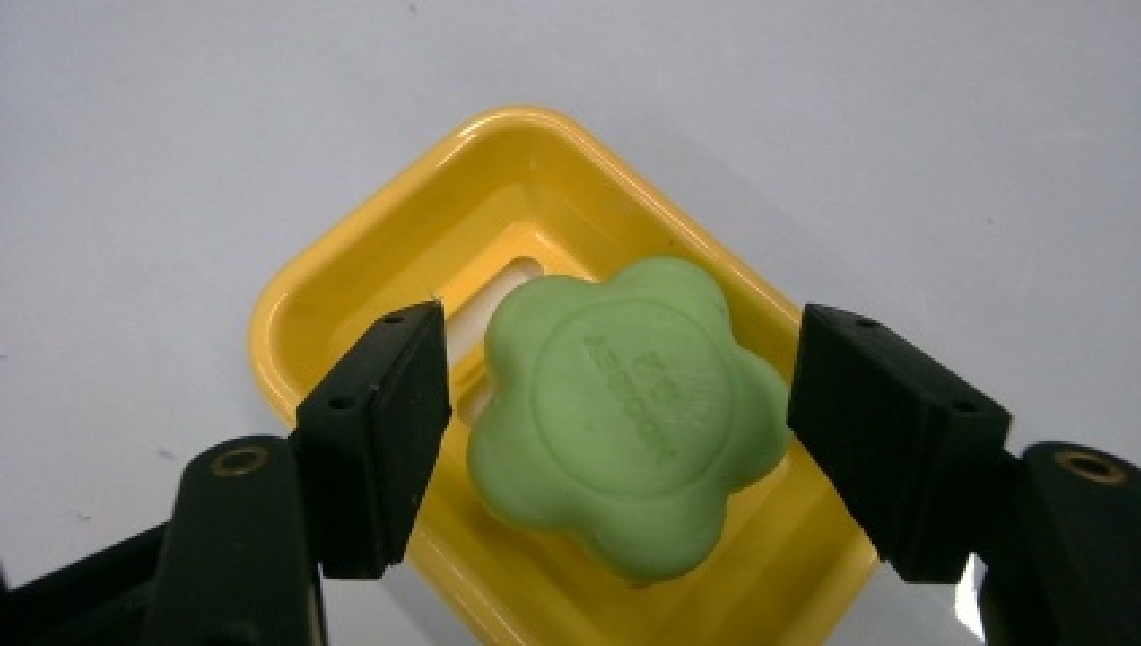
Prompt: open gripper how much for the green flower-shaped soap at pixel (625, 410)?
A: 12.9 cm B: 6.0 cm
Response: B

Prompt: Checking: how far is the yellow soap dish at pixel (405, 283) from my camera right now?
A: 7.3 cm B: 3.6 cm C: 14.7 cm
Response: C

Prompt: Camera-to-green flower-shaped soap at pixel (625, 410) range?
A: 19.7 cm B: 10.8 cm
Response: B

